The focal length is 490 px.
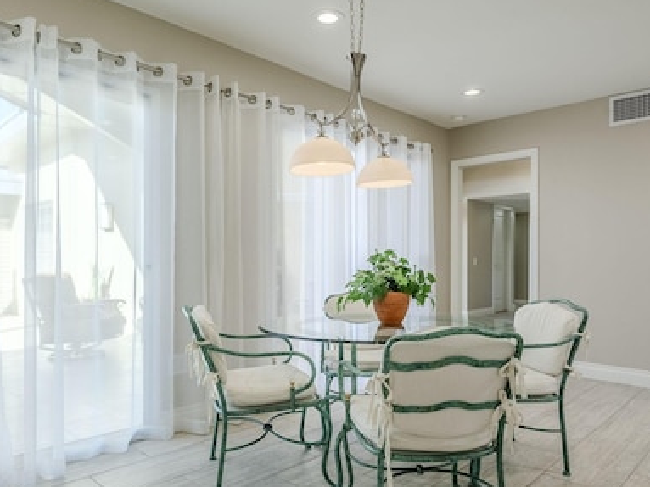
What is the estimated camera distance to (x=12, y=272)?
2429 millimetres

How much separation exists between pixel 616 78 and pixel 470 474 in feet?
11.5

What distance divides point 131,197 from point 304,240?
1389mm

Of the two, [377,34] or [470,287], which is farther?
[470,287]

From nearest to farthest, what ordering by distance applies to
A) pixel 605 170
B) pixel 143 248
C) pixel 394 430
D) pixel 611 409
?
pixel 394 430, pixel 143 248, pixel 611 409, pixel 605 170

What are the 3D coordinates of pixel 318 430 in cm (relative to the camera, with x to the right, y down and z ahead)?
(-5, 125, 322)

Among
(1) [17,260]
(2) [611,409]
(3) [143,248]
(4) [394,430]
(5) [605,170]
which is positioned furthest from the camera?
(5) [605,170]

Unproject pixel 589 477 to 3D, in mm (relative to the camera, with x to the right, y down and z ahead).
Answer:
(1379, 1223, 2502)

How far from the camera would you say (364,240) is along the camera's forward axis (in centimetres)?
438

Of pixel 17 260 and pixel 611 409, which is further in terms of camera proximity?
pixel 611 409

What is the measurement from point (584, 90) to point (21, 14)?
14.2ft

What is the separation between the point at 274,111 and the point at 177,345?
1828 mm

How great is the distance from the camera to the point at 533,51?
3602mm

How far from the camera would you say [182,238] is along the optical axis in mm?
3152

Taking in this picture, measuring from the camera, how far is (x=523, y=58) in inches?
147

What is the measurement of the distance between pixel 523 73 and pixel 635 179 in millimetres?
1461

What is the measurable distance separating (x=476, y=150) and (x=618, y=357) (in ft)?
8.30

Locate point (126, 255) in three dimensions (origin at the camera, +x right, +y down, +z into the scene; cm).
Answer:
(-119, 7, 291)

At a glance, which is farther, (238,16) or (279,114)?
(279,114)

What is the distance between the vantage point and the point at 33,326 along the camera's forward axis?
2.46 m

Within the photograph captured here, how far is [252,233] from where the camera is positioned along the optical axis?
11.5 feet

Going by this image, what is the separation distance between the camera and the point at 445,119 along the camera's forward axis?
535 centimetres

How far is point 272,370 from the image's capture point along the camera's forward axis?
8.97ft
